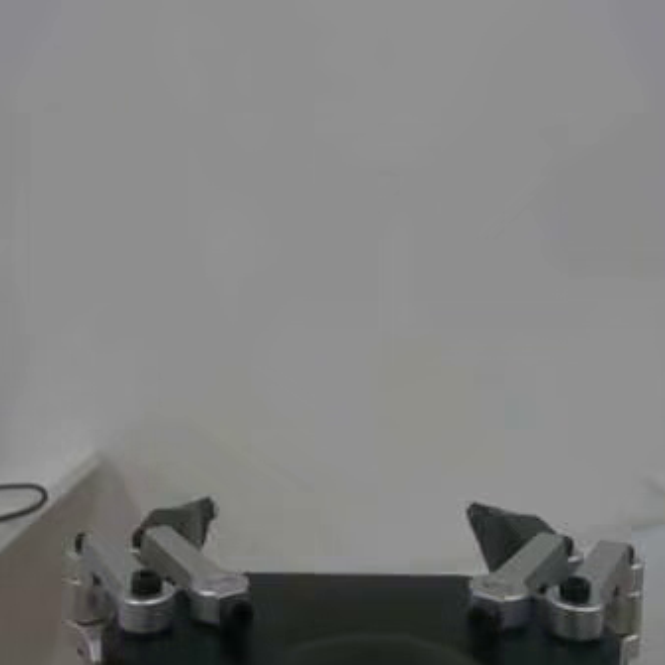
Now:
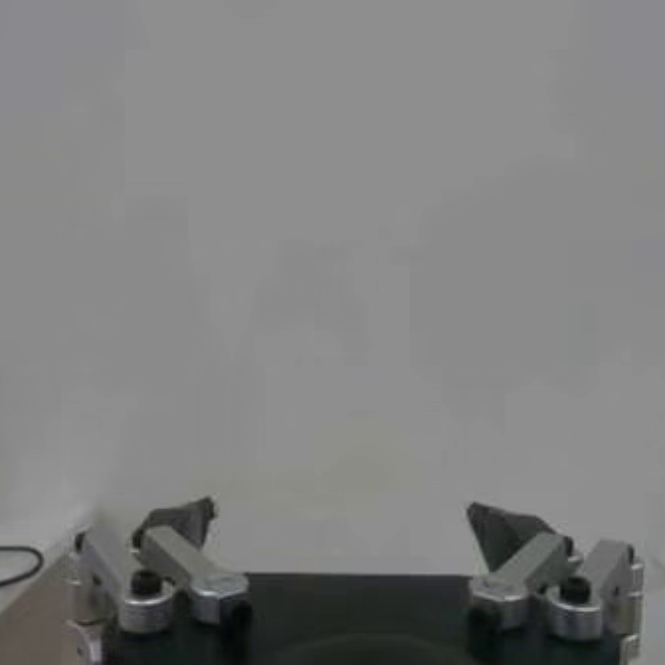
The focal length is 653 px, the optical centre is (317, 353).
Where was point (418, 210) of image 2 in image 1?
[419, 148]
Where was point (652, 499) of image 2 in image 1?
[650, 439]
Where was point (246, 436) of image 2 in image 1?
[246, 378]
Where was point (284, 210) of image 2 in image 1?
[282, 149]
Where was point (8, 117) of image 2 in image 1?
[0, 54]
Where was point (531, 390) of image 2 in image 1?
[531, 331]
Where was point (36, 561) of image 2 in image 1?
[40, 496]
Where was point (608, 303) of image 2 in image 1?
[610, 242]
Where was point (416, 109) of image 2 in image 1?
[417, 43]
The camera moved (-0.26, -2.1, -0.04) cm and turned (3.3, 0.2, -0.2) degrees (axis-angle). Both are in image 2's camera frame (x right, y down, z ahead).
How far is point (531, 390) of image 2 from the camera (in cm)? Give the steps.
Same point in image 1: (531, 331)
Lens distortion: small
Corrected for the turn = (531, 331) rotated by (-3.3, -0.2, 0.2) degrees = (528, 369)
Shift in y = 369 - 390 = -21 px
Pixels from centre = 369 - 353 = 16 px
Depth = (focal length * move down - pixels from centre * move ahead) / shift = (653 * (-2.1) - 16 * (-0.04)) / (-21) = (-1371.3 - (-0.64)) / (-21) = -1370.66 / (-21) = 65.3 cm
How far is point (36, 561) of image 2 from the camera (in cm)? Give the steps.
Same point in image 1: (40, 496)
Lens distortion: small
Corrected for the turn = (40, 496) rotated by (-3.3, -0.2, 0.2) degrees = (33, 535)
Shift in y = 535 - 561 = -26 px
Pixels from centre = 535 - 353 = 182 px
Depth = (focal length * move down - pixels from centre * move ahead) / shift = (653 * (-2.1) - 182 * (-0.04)) / (-26) = (-1371.3 - (-7.28)) / (-26) = -1364.02 / (-26) = 52.5 cm
